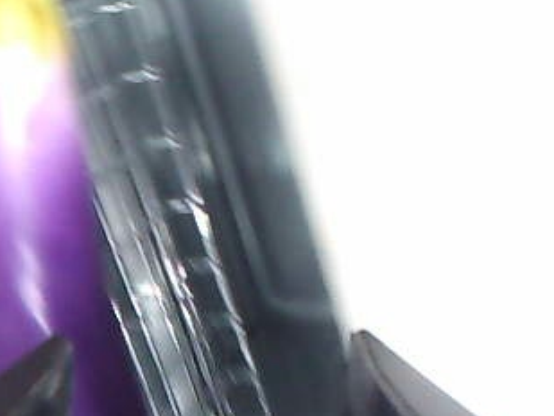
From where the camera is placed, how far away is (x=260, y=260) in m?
0.326

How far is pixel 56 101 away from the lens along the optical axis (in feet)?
0.578

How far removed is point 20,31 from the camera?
170 mm

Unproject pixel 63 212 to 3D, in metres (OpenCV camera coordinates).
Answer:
(-0.048, 0.001, 0.179)

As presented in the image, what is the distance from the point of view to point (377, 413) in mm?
106

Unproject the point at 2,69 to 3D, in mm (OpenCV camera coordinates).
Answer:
(-59, -30, 169)

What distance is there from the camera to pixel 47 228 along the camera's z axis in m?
0.177

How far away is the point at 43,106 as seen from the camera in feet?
0.571

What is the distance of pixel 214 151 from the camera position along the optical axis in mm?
310

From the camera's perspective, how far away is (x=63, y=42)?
179mm

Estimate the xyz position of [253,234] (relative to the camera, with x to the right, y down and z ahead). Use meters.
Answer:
(-0.009, 0.010, 0.322)

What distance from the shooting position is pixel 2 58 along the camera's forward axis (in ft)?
0.555
